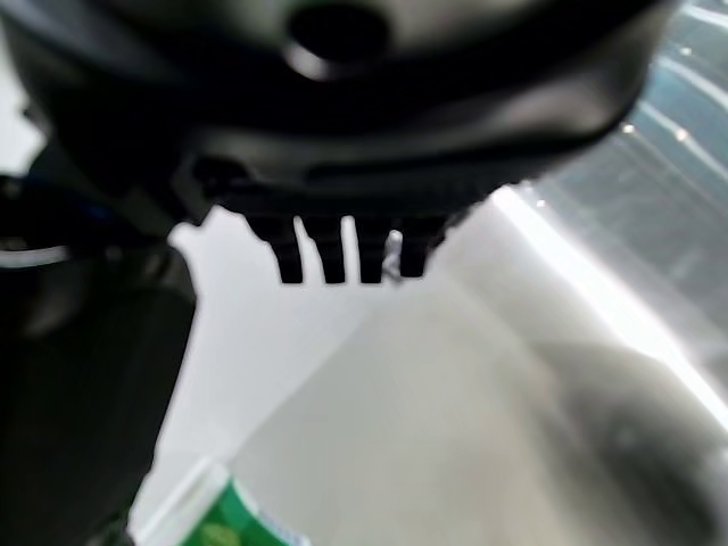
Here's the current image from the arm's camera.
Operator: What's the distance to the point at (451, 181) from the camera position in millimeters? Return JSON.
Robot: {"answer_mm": 62}
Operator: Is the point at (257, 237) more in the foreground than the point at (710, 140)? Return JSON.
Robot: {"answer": true}
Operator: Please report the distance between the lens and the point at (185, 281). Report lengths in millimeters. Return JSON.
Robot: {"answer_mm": 75}
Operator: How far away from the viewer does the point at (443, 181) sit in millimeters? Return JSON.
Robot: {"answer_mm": 62}
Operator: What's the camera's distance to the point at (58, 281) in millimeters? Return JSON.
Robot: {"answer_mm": 57}
